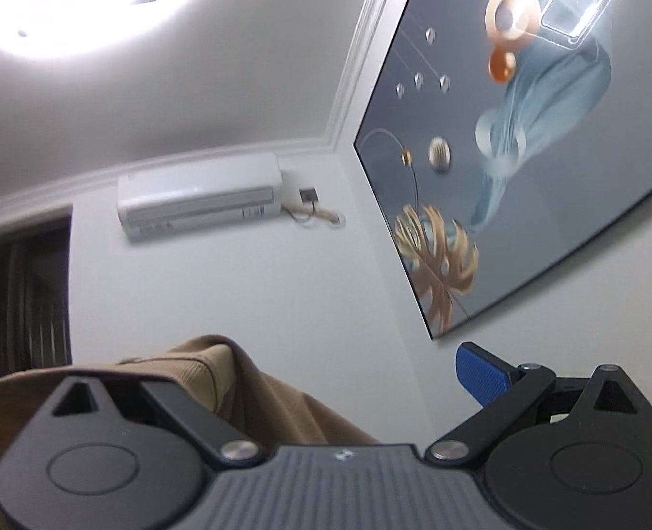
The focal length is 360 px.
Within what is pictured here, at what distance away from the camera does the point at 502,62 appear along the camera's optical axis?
740mm

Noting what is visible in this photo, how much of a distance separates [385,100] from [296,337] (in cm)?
109.2

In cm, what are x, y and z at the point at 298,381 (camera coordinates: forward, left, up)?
(150.5, 12.1, -50.2)

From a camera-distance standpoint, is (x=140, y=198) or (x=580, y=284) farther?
(x=140, y=198)

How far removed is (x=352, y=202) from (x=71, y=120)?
1.554 metres

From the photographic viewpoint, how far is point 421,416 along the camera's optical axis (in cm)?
150.3

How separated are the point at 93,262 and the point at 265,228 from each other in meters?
0.929

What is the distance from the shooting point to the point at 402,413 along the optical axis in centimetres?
149.8

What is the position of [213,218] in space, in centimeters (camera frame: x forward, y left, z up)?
(175.3, 57.0, 23.0)

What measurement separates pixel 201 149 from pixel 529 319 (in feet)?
5.762

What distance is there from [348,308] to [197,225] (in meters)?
0.861

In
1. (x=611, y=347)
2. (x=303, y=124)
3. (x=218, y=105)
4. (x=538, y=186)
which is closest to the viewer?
(x=611, y=347)

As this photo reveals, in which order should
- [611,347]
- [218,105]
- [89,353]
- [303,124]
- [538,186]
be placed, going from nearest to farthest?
[611,347] → [538,186] → [89,353] → [218,105] → [303,124]

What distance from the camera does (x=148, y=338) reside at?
1477mm

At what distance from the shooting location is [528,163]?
75.8cm

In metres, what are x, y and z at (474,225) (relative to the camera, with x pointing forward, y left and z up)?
(1.017, -0.444, 0.118)

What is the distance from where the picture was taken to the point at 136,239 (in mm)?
1653

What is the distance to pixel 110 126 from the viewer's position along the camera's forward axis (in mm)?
1466

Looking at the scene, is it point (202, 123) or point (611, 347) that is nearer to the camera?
point (611, 347)

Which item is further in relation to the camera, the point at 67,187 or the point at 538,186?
the point at 67,187

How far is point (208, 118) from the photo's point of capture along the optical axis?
1.651m

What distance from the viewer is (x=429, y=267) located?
1305 millimetres

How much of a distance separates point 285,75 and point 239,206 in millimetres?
679
